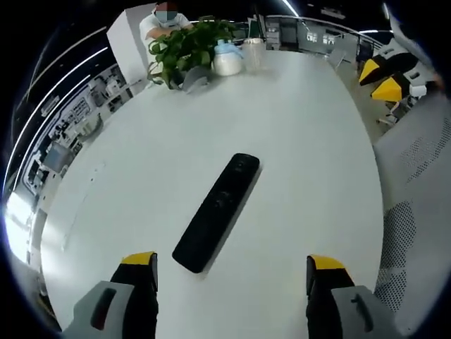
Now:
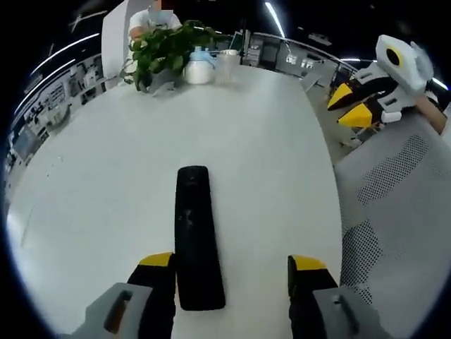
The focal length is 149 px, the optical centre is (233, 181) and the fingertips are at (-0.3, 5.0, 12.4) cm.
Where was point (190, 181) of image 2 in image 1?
[238, 168]
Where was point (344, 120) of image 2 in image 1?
[377, 94]
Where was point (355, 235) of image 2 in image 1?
[393, 216]
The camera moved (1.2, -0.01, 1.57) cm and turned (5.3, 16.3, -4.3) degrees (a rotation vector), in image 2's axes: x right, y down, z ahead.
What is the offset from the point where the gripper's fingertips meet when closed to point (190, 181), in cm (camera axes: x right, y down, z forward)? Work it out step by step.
Match in image 1: (238, 168)
Lens distortion: too large to triangulate
Estimated depth ~ 15.9 cm
Right of the camera = (x - centre x) * depth / focal length = (190 - 233) * 15.9 / 149 = -4.6 cm
Down from the camera = (y - centre y) * depth / focal length = (181 - 181) * 15.9 / 149 = 0.0 cm
From the fingertips = (right, down, depth) - fingertips = (-4.6, 0.0, 15.9) - (-0.3, 5.0, 12.4) = (-4.3, -5.0, 3.5) cm
Between the fingers? no
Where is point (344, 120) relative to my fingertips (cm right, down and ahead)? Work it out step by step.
Match in image 1: (377, 94)
Lens distortion: too large to triangulate
Estimated depth ~ 13.4 cm
Right of the camera ~ 13.7 cm
Down from the camera ~ -7.5 cm
From the fingertips = (right, down, depth) - fingertips = (13.7, -7.5, 13.4) - (-0.3, 5.0, 12.4) = (14.0, -12.5, 1.0) cm
Between the fingers? no
